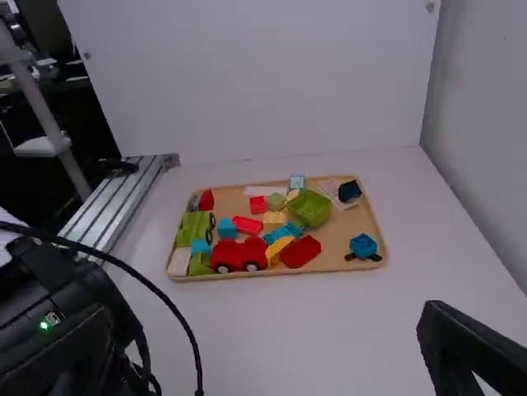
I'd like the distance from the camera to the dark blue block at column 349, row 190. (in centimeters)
about 60.8 cm
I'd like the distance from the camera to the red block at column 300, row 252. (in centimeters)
about 53.5 cm
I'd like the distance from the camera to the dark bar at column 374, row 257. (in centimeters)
about 52.2 cm
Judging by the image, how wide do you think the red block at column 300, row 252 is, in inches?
about 1.7 in
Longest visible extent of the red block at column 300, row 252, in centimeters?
about 6.7 cm
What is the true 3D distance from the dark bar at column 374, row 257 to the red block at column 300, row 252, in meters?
about 0.118 m
